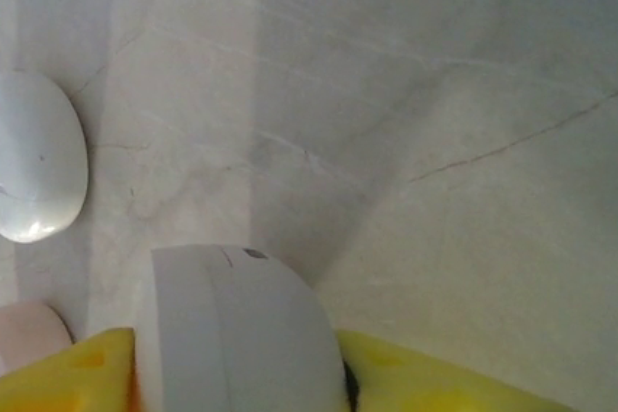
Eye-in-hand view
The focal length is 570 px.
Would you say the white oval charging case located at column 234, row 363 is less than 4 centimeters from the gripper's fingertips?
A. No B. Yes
B
